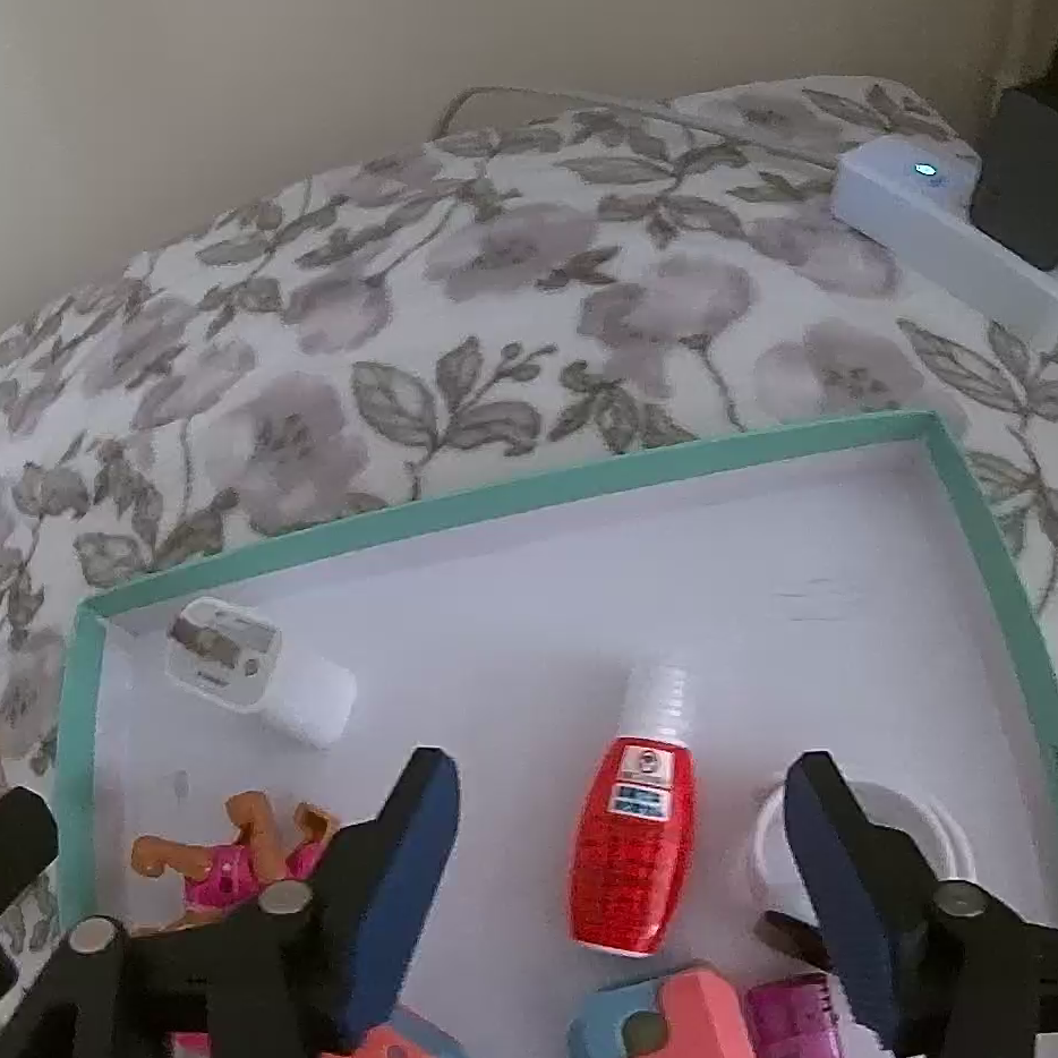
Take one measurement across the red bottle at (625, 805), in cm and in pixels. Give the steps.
Physical size ~ 2.6 cm
Endpoints: (587, 798), (694, 819)
Apparent size = sqrt((694 - 587)**2 + (819 - 798)**2) = 109 px
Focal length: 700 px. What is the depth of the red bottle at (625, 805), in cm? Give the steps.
Distance = focal length * physical size / apparent size = 700 * 2.6 / 109 = 16.7 cm
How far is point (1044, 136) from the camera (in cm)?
16.6
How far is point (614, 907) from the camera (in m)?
0.15
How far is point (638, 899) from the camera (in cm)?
14.9
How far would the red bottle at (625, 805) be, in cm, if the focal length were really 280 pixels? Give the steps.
Distance = focal length * physical size / apparent size = 280 * 2.6 / 109 = 6.7 cm
